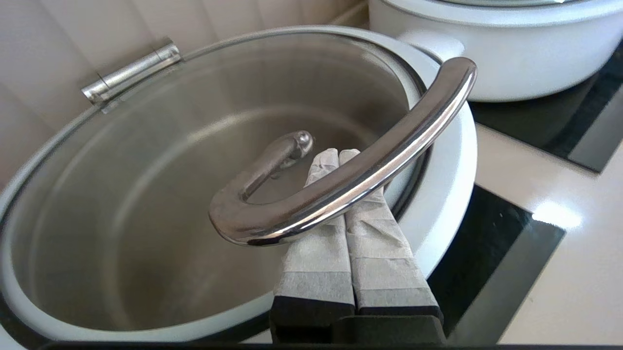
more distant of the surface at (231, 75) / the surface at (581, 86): The surface at (581, 86).
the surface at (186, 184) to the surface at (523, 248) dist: 34.8 centimetres.
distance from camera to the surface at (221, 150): 35.2 centimetres.
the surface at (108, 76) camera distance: 31.4 centimetres.
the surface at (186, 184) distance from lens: 33.7 centimetres.
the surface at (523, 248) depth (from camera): 30.6 centimetres.
